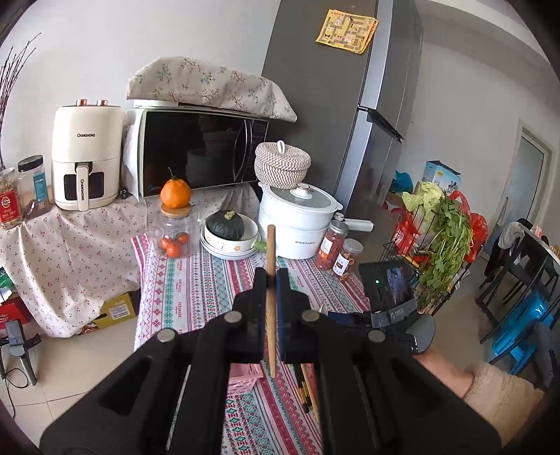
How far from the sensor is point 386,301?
0.187 m

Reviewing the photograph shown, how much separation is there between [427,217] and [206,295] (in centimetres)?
60.7

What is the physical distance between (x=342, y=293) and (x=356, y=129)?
559mm

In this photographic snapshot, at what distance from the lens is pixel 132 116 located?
49.1 centimetres

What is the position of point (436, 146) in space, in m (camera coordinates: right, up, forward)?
(2.230, 0.994, 2.123)

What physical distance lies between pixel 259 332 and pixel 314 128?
2.804 ft

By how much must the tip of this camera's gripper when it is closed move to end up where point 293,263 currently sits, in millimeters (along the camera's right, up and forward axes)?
(67, -91, 493)

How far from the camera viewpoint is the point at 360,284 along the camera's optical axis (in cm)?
58.8

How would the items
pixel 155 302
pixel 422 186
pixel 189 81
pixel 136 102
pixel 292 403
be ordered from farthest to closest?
pixel 136 102, pixel 422 186, pixel 189 81, pixel 155 302, pixel 292 403

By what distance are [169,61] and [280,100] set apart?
0.407 meters

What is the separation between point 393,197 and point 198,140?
2.652m

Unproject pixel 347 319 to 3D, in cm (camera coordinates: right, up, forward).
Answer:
(11.6, -14.9, 28.7)

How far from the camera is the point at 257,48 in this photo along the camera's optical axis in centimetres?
82.3

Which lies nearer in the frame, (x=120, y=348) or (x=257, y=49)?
(x=120, y=348)

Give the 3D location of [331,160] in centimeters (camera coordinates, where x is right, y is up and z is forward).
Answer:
(23.7, 22.9, 78.7)

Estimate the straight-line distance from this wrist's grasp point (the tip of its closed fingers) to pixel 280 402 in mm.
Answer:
298

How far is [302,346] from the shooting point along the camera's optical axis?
0.229 ft

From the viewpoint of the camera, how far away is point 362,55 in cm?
57.2

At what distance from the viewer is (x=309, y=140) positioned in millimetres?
829

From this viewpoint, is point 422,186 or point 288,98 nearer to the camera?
point 422,186

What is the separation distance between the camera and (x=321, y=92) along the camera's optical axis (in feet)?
2.405

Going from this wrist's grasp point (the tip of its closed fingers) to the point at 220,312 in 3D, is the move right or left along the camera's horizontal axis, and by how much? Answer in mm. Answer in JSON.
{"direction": "left", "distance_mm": 105}

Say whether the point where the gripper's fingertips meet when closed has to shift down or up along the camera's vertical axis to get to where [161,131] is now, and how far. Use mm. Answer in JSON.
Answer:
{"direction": "up", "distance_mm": 264}

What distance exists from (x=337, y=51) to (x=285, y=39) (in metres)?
0.306

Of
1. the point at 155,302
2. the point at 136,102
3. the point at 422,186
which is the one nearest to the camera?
the point at 155,302

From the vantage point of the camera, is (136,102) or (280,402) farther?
(136,102)

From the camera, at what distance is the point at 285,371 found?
1.051 ft
